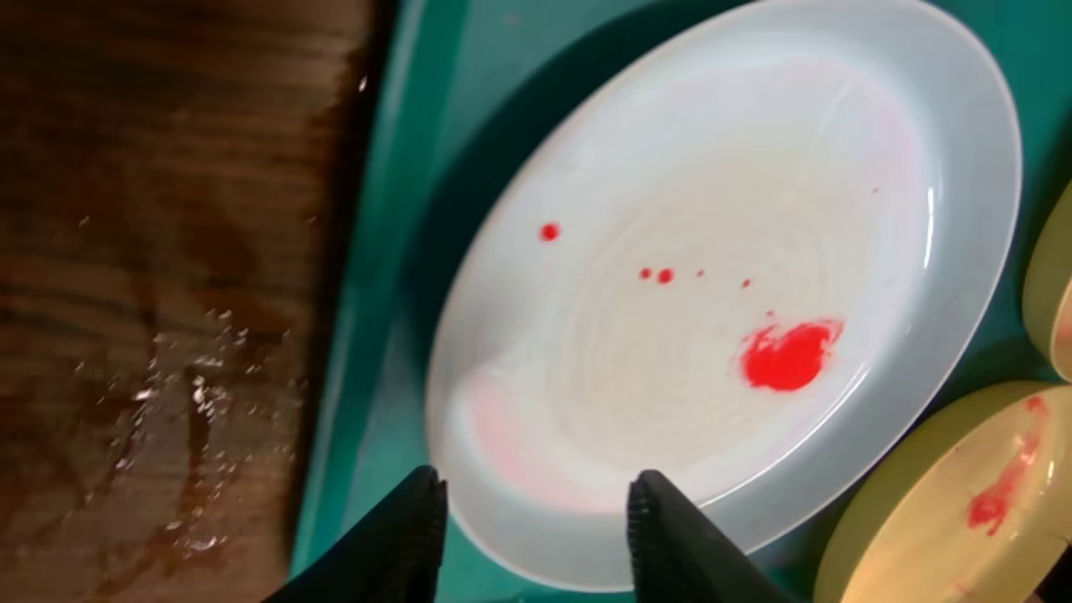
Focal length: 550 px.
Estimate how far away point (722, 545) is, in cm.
6.7
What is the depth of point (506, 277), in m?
0.134
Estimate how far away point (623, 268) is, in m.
0.146
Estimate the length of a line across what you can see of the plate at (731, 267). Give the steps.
Actual size: about 17.8 cm
Opposite edges: (471, 538), (972, 37)
Size in pixels = sqrt((972 - 471)^2 + (538 - 37)^2) = 709 px
